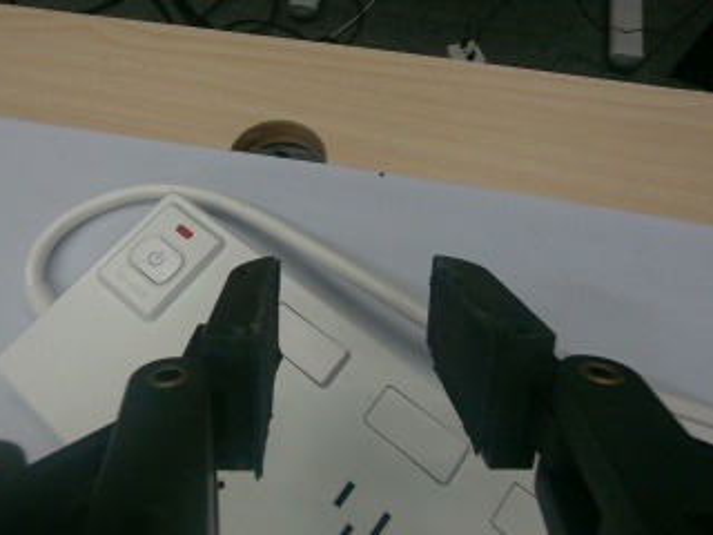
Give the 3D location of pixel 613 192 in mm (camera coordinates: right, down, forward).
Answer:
(122, -36, 243)

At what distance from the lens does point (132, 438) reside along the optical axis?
54 mm

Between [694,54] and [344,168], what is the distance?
1103 mm

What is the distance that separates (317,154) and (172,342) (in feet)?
0.424

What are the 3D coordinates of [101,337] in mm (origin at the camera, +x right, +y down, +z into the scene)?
(-84, 23, 152)

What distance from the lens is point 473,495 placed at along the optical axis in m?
0.140

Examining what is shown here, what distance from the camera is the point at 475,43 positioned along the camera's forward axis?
110.2 centimetres

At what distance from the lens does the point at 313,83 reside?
0.264m

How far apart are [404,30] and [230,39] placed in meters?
0.948

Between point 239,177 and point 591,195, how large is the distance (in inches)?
6.56

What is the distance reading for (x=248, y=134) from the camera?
9.83 inches

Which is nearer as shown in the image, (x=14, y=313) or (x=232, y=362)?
(x=232, y=362)

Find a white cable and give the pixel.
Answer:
[74, 217]

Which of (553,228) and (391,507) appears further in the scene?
(553,228)

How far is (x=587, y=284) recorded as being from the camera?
19.6cm

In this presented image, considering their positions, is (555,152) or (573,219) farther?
(555,152)

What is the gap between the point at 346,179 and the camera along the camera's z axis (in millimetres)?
210

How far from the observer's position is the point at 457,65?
0.273 meters
